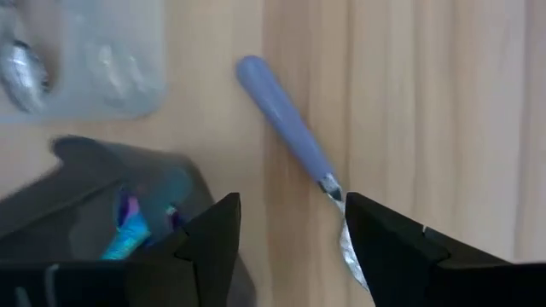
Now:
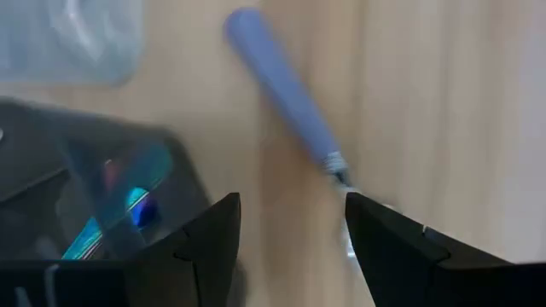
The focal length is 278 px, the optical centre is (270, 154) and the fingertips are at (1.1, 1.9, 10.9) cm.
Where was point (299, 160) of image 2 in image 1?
[298, 183]
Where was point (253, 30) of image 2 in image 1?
[258, 72]
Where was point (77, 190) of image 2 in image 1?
[105, 207]
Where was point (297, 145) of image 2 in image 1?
[297, 169]
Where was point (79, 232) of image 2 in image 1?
[107, 246]
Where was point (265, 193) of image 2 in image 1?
[270, 209]
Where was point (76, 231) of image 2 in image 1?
[104, 245]
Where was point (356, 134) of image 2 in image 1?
[347, 160]
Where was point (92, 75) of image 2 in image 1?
[120, 111]
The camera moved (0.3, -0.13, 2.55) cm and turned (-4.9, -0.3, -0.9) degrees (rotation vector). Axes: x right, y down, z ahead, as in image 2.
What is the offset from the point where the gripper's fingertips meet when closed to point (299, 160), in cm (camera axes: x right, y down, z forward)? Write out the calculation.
Match in image 1: (298, 183)
Lens distortion: small
With the camera's turn undone = (298, 183) rotated by (4.9, 0.3, 0.9) degrees = (299, 160)
Parallax in x = 299 - 299 = 0 px, too small to triangulate
Depth ~ 15.4 cm
Right of the camera = (x - centre x) * depth / focal length = (299 - 270) * 15.4 / 278 = 1.6 cm
Down from the camera = (y - centre y) * depth / focal length = (160 - 154) * 15.4 / 278 = 0.3 cm
From the fingertips = (right, down, depth) - fingertips = (1.6, 0.3, 15.4) - (1.1, 1.9, 10.9) = (0.5, -1.6, 4.5) cm
Between the fingers? no
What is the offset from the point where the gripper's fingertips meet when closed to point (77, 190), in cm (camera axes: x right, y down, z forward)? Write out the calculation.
Match in image 1: (105, 207)
Lens distortion: small
With the camera's turn undone = (105, 207) rotated by (4.9, 0.3, 0.9) degrees = (108, 180)
Parallax in x = 108 - 77 = 31 px
Pixels from centre = 108 - 270 = -162 px
Depth = (focal length * move right - pixels from centre * move ahead) / parallax = (278 * 0.3 - (-162) * 2.55) / 31 = (83.4 - (-413.1)) / 31 = 496.5 / 31 = 16.0 cm
Right of the camera = (x - centre x) * depth / focal length = (77 - 270) * 16.0 / 278 = -11.1 cm
Down from the camera = (y - centre y) * depth / focal length = (190 - 154) * 16.0 / 278 = 2.1 cm
From the fingertips = (right, down, depth) - fingertips = (-11.1, 2.1, 16.0) - (1.1, 1.9, 10.9) = (-12.2, 0.2, 5.1) cm
Between the fingers? no
